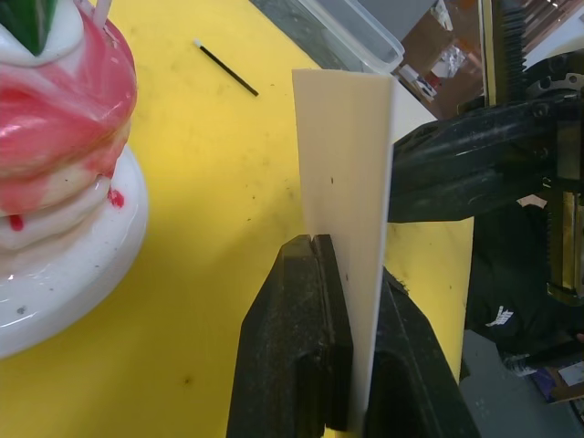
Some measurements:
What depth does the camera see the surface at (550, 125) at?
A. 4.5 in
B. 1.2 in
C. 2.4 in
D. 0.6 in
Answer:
A
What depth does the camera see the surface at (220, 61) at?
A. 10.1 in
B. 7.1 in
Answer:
A
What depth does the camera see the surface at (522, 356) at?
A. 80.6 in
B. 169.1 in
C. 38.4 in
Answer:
C
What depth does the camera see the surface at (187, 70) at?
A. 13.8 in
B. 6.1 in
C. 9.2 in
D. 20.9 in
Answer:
C
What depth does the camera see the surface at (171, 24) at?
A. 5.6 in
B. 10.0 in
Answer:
B
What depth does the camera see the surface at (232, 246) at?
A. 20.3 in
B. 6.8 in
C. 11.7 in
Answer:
B
